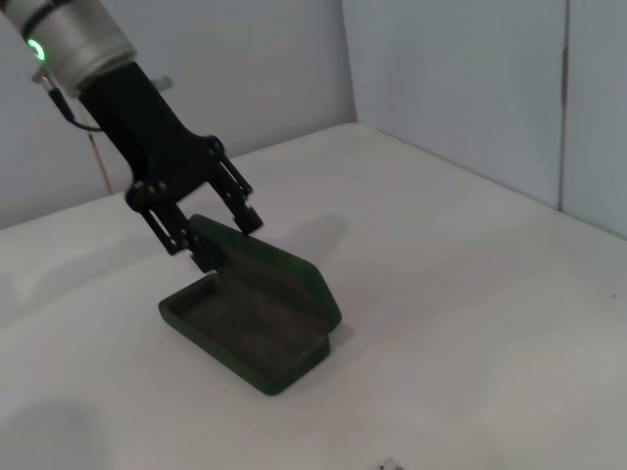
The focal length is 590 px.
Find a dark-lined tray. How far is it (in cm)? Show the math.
Location: (249, 328)
Endpoints: (223, 365), (276, 248)
Size in the image = sqrt((276 - 223)^2 + (365 - 248)^2) = 128 px
Physical size ≈ 10.1 cm
Distance = focal length * physical size / size in the image = 590 * 10.1 / 128 = 46.6 cm
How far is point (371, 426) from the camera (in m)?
0.39
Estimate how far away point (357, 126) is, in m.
0.94
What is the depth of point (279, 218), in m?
0.68
